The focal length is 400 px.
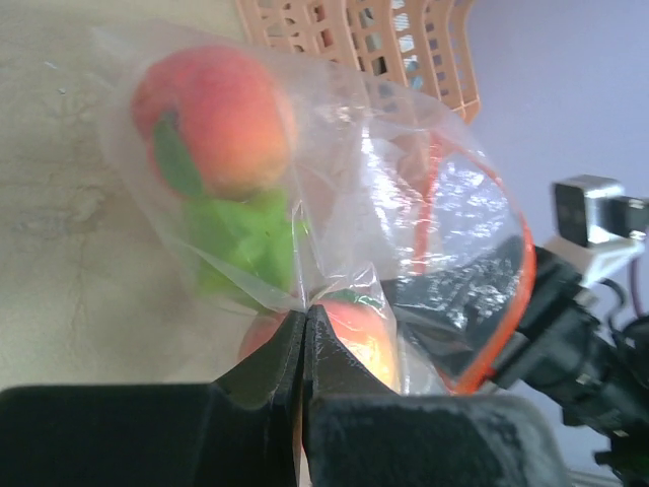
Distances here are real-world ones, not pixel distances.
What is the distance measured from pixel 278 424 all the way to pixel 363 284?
0.111 meters

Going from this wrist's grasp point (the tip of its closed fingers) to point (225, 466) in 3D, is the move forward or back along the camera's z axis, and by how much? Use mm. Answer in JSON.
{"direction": "back", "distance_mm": 104}

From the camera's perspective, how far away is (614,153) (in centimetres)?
49.8

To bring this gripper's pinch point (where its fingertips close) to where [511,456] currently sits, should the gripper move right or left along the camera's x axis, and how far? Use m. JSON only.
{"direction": "right", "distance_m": 0.022}

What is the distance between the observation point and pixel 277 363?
0.090 metres

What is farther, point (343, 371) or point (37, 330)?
point (37, 330)

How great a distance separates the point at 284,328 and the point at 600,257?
0.220 metres

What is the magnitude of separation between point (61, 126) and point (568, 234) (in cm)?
31.1

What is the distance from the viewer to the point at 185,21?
271 mm

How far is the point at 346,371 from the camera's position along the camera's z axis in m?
0.085

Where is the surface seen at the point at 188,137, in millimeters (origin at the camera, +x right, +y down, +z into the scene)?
(-63, -49, 176)

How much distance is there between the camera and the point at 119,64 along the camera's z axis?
0.229 m

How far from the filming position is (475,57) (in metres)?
0.540

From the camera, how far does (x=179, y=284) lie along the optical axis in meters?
0.250

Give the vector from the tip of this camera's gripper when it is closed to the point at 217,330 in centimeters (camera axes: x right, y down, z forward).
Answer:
(-6.9, 3.2, 12.1)

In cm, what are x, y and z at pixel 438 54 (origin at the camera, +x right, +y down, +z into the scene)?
(13.0, -23.0, 46.8)

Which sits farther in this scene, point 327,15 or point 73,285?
point 327,15

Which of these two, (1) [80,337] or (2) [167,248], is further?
(2) [167,248]

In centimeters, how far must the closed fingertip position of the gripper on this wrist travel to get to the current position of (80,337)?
13.3

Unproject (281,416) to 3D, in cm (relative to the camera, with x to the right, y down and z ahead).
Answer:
(-0.8, 2.8, 6.5)

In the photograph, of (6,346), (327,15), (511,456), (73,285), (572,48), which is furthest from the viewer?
(572,48)

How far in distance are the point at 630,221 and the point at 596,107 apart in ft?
1.099

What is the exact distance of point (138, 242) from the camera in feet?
0.758

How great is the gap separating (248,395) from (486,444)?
0.163ft

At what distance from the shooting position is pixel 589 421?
0.886 ft

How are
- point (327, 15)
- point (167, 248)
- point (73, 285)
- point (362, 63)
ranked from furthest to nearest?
point (362, 63) → point (327, 15) → point (167, 248) → point (73, 285)
